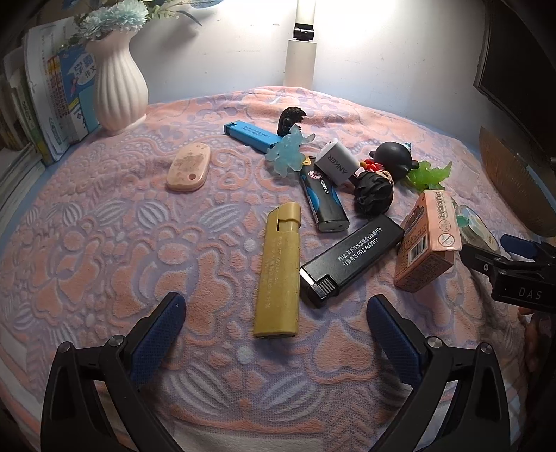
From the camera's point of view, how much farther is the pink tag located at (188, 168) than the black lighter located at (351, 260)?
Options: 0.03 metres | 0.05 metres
0.05 metres
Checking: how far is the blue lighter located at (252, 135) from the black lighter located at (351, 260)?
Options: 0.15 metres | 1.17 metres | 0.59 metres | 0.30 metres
0.15 metres
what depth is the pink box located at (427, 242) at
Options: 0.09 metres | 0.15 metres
0.09 metres
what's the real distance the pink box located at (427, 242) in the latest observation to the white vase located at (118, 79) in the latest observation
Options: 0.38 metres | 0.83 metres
0.38 metres
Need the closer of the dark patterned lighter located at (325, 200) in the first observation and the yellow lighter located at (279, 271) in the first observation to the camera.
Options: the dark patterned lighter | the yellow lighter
the yellow lighter
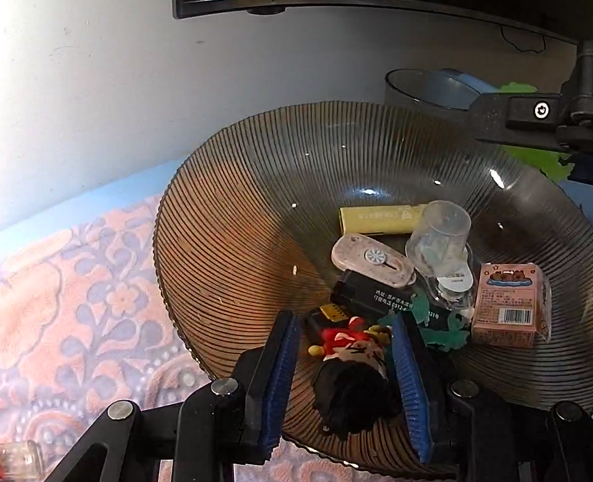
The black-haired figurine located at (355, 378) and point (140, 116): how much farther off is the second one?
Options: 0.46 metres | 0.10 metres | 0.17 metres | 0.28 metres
0.17 metres
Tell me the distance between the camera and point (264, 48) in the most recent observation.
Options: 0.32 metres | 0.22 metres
0.32 metres
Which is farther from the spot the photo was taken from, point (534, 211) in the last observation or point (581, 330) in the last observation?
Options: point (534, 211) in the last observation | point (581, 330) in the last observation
point (534, 211) in the last observation
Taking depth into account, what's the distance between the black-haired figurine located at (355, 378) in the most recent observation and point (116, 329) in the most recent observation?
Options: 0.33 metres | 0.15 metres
0.15 metres
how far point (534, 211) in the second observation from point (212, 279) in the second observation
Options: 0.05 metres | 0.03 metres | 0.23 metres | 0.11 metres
0.23 metres
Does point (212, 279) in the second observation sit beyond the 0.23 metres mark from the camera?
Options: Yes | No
No
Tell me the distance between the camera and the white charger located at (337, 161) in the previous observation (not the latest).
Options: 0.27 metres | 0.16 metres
0.16 metres
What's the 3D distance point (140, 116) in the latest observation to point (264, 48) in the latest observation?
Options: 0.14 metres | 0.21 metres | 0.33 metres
0.14 metres
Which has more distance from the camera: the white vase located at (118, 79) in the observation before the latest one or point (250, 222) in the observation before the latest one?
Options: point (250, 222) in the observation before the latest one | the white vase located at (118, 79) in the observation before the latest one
the white vase located at (118, 79) in the observation before the latest one
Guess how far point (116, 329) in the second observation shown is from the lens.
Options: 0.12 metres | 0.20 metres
0.20 metres
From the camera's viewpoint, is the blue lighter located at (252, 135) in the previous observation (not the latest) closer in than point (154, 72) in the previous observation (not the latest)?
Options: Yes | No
Yes
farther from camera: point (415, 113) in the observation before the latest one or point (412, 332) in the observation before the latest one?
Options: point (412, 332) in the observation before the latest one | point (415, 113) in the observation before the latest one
point (415, 113) in the observation before the latest one
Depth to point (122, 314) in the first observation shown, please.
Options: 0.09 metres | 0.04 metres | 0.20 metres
0.09 metres
